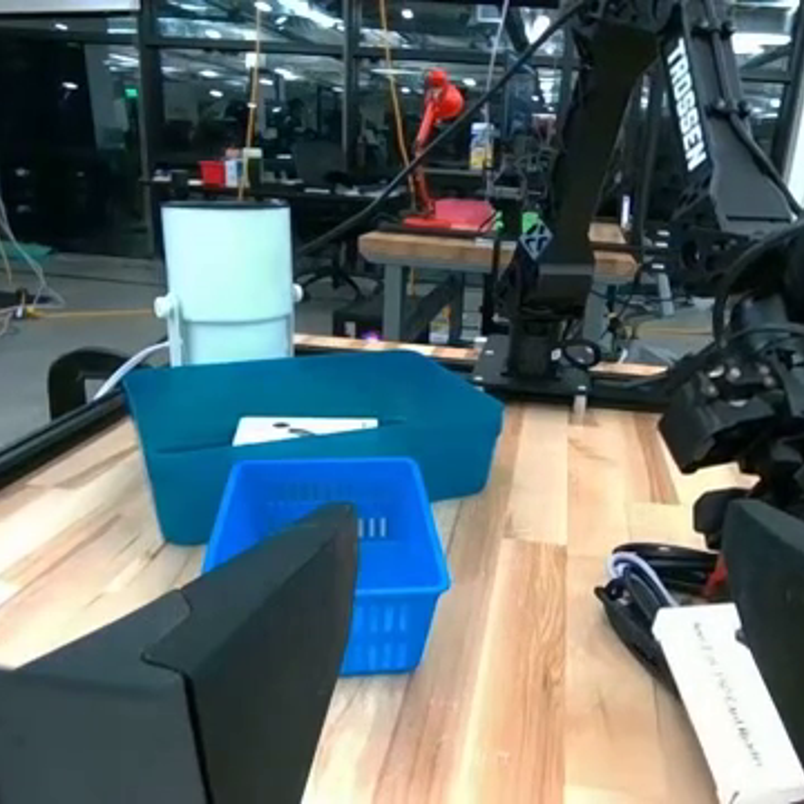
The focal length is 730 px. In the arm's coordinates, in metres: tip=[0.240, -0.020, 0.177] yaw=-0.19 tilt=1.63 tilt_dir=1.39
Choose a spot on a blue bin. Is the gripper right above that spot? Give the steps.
Blue bin: pixel (432, 436)
Spot straight below the gripper: below the picture
Gap right in the picture ≈ -0.039 m
Gap up in the picture ≈ 0.392 m
Picture right, in the arm's axes = (cos(yaw), sin(yaw)) = (cos(-0.19), sin(-0.19)) = (0.982, -0.189)
Picture up, in the arm's axes = (-sin(yaw), cos(yaw)) = (0.189, 0.982)
Move = gap right × picture right + gap up × picture up = -0.039 × (0.982, -0.189) + 0.392 × (0.189, 0.982) = (0.036, 0.392) m
Target = tip + move = (0.240, -0.020) + (0.036, 0.392) = (0.276, 0.372) m
Distance to move = √(0.036² + 0.392²) = 0.394 m
Lined up (within 0.02 m)? 0.394 ≥ 0.02, so no
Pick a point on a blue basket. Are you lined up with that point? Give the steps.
Blue basket: pixel (396, 554)
Spot straight below the gripper: below the picture
Gap right in the picture ≈ -0.052 m
Gap up in the picture ≈ 0.310 m
Picture right, in the arm's axes = (cos(yaw), sin(yaw)) = (cos(-0.19), sin(-0.19)) = (0.982, -0.189)
Picture up, in the arm's axes = (-sin(yaw), cos(yaw)) = (0.189, 0.982)
Move = gap right × picture right + gap up × picture up = -0.052 × (0.982, -0.189) + 0.310 × (0.189, 0.982) = (0.008, 0.314) m
Target = tip + move = (0.240, -0.020) + (0.008, 0.314) = (0.248, 0.294) m
Distance to move = √(0.008² + 0.314²) = 0.314 m
Lined up (within 0.02 m)? 0.314 ≥ 0.02, so no
